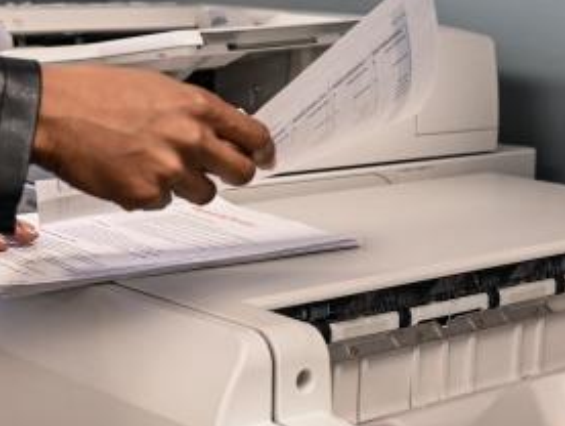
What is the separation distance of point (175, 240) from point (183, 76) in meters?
0.39

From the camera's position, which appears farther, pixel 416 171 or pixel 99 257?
pixel 416 171

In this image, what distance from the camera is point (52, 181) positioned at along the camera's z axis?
3.83 feet

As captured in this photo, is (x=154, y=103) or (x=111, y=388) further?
(x=111, y=388)

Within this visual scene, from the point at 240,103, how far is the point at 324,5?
35 centimetres

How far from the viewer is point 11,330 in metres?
1.01

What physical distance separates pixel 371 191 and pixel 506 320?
26cm

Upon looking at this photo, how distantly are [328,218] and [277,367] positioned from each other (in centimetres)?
36

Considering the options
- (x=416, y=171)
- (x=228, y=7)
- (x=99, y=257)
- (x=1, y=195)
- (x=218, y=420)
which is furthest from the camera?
(x=228, y=7)

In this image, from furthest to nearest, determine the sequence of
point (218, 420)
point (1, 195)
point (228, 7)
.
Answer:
point (228, 7) → point (218, 420) → point (1, 195)

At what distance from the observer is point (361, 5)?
175 cm

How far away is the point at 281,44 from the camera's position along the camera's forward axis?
4.56 ft

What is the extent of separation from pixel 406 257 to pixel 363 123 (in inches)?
6.5

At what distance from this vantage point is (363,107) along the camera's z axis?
3.00 feet

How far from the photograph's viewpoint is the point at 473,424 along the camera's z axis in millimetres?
818

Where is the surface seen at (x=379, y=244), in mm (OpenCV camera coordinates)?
(72, 24, 1091)

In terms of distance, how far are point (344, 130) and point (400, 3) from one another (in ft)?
0.29

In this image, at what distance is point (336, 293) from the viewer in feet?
3.17

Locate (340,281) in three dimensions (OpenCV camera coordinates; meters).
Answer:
(0.04, 0.05, 0.98)

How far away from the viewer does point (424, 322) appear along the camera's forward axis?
1039 millimetres

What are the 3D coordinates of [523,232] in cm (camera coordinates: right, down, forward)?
(19, 2, 114)

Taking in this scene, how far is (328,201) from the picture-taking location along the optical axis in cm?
127
